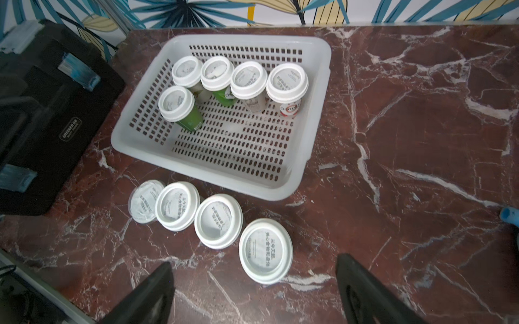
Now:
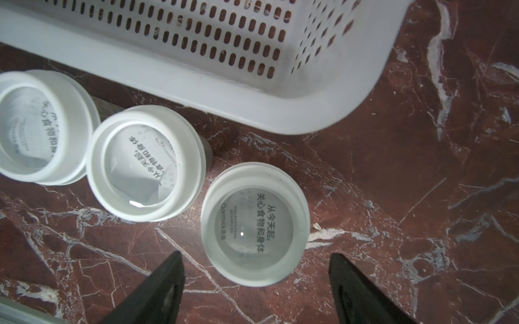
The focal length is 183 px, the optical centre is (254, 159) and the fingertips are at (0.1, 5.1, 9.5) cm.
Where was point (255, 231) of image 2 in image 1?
[265, 253]
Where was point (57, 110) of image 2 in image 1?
[187, 196]
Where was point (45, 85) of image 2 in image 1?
[185, 186]
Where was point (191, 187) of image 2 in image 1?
[235, 229]
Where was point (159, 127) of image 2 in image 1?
[225, 202]
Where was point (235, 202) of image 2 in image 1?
[255, 237]
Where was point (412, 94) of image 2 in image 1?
[354, 186]
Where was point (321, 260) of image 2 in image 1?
[317, 302]
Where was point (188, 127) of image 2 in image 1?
[236, 202]
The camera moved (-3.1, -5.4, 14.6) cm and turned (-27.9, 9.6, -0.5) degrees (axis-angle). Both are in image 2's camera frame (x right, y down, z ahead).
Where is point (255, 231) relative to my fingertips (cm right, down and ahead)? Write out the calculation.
In image 1: (265, 253)
Lens distortion: small
Without the rotation = (265, 253) rotated by (27.9, -9.6, 0.5) degrees = (234, 157)
Parallax in y = 157 - 231 = -74 px
Pixels from centre = 157 - 159 = -2 px
Depth = (focal length · move down - pixels from centre · move ahead) / parallax = (183 · (-5.4) - (-2) · 14.6) / (-74) = (-988.2 - (-29.2)) / (-74) = -959 / (-74) = 13.0 cm
Right of the camera ≈ 0.0 cm
Down from the camera ≈ 4.8 cm
From the fingertips = (right, down, depth) - fingertips = (0.0, 4.8, 13.0) - (0.1, 5.1, 9.5) = (-0.1, -0.3, 3.5) cm
Is that point where the fingertips would close? no
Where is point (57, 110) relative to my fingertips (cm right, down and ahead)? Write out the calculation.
In image 1: (187, 196)
Lens distortion: small
Without the rotation = (187, 196) rotated by (27.9, -9.6, 0.5) degrees = (147, 103)
Parallax in x = 147 - 57 = 90 px
Pixels from centre = 147 - 254 = -107 px
Depth = (focal length · move right - pixels from centre · move ahead) / parallax = (183 · (-3.1) - (-107) · 14.6) / 90 = (-567.3 - (-1562.2)) / 90 = 994.9 / 90 = 11.1 cm
Right of the camera ≈ -12.1 cm
Down from the camera ≈ -2.8 cm
From the fingertips = (right, down, depth) - fingertips = (-12.1, -2.8, 11.1) - (0.1, 5.1, 9.5) = (-12.2, -7.9, 1.6) cm
Is that point where the fingertips would close? no
